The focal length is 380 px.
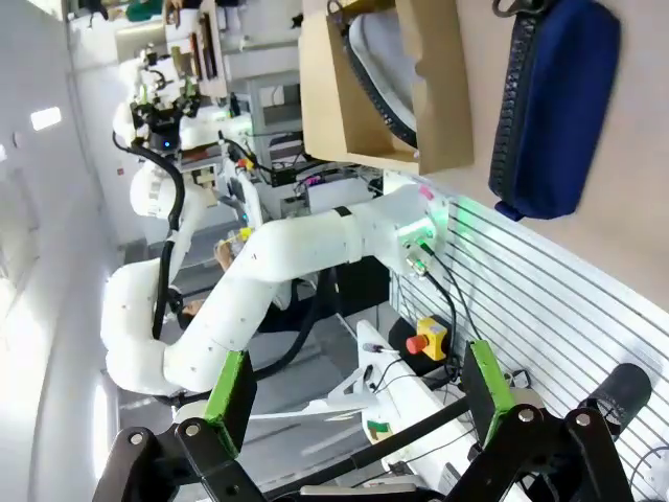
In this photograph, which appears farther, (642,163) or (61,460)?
(61,460)

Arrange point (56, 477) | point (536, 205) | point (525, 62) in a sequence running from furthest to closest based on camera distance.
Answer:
1. point (56, 477)
2. point (536, 205)
3. point (525, 62)

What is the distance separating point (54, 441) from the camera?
6.793ft

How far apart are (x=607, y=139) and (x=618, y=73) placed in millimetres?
59

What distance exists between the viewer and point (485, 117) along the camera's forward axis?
0.352m

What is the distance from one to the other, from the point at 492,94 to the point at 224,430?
0.368m

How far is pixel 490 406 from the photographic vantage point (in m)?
0.100

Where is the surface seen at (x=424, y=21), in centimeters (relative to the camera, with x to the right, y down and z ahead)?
(8.7, -23.0, 31.1)

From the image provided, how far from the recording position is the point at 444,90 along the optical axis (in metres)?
0.344

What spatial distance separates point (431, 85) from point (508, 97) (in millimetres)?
118

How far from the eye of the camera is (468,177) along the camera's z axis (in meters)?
0.404

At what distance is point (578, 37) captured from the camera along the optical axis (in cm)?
19.4

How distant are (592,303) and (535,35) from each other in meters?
0.304

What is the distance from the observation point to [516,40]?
21.1cm

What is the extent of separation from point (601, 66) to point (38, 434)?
3.299m

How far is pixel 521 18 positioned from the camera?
0.205 metres

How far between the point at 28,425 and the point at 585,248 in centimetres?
317.7

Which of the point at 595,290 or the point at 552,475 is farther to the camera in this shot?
the point at 595,290

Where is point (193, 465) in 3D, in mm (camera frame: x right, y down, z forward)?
(-36, 52, 81)

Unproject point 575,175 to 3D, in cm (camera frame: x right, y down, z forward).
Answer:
(20.5, -7.1, 27.3)

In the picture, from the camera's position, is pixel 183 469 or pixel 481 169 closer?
pixel 183 469

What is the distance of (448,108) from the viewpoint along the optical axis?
1.156 feet

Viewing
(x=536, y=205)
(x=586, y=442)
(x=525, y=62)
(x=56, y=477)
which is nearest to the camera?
(x=586, y=442)
